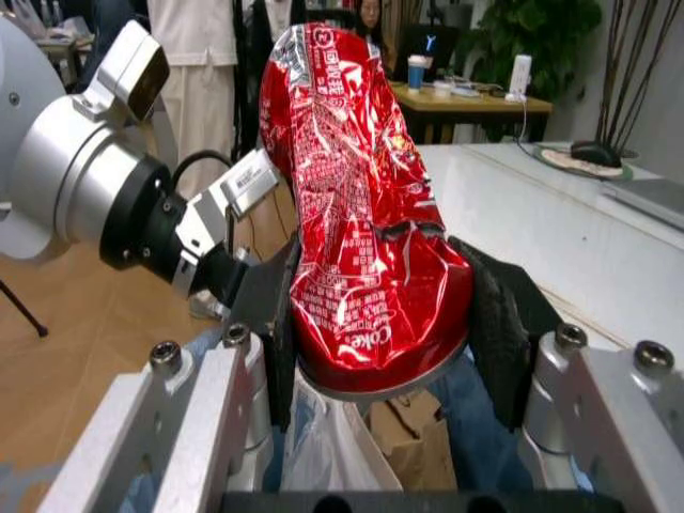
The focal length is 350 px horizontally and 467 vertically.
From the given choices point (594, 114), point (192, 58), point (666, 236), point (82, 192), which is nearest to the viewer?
point (82, 192)

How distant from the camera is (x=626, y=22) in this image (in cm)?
201.4

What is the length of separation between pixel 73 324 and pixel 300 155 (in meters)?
1.68

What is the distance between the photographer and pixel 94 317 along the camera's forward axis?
143.7cm

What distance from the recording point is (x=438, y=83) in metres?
1.78

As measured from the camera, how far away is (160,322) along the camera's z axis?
1442 millimetres

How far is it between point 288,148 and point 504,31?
276.0 centimetres

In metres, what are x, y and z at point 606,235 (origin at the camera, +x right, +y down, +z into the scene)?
(0.421, -0.025, 0.539)

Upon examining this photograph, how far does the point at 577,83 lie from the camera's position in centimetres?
259.2

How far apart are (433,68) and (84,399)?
1967 millimetres

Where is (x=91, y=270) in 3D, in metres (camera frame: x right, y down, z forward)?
(-1.207, 0.050, 1.674)

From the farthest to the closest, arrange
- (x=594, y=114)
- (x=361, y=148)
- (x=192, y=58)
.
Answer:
(x=594, y=114), (x=192, y=58), (x=361, y=148)

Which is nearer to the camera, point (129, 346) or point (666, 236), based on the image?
point (666, 236)

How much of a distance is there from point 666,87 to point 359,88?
9.373 feet

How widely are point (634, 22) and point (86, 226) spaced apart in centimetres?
282.6

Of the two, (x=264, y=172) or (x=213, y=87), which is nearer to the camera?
(x=264, y=172)

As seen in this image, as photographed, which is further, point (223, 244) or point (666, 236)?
point (666, 236)

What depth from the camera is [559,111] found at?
274.7 cm

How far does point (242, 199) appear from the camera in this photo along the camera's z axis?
272mm

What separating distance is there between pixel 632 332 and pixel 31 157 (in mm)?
543

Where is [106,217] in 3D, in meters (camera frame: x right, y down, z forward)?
(-0.163, -0.021, 0.241)

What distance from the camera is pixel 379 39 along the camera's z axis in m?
2.51

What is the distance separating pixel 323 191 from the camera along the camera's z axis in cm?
12.5
